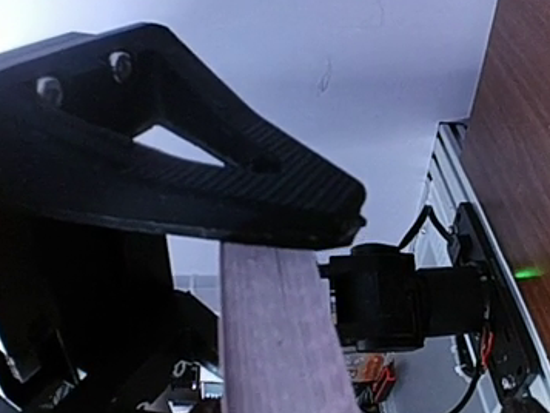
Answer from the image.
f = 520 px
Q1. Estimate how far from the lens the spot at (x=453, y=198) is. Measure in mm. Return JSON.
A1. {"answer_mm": 539}

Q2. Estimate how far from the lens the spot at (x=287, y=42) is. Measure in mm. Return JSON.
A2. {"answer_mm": 512}

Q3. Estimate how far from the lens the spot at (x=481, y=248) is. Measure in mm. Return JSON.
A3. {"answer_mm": 449}

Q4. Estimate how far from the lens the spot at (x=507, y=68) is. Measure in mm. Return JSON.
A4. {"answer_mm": 397}

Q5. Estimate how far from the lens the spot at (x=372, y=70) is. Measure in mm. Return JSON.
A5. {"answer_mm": 530}

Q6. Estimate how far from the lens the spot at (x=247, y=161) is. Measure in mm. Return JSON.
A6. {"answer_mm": 102}

